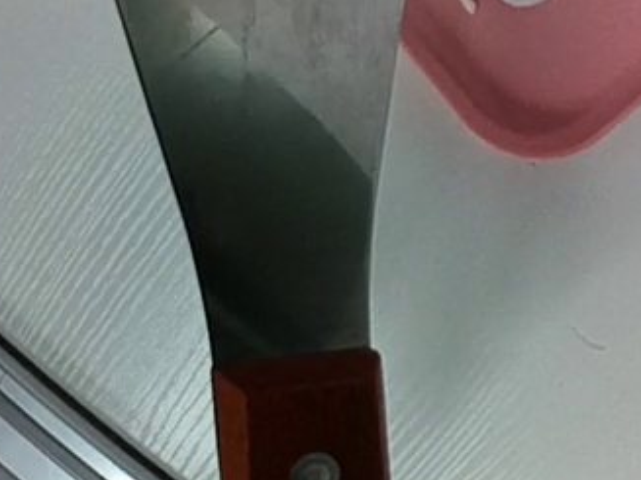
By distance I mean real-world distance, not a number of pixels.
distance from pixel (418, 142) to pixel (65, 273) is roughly 5.6in
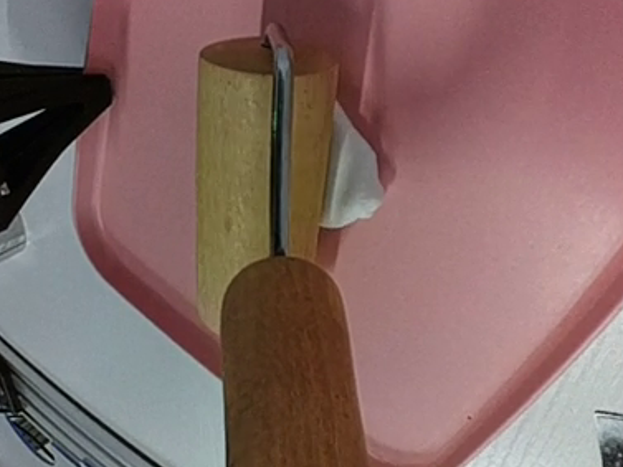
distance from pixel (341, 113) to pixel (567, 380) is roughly 4.7in
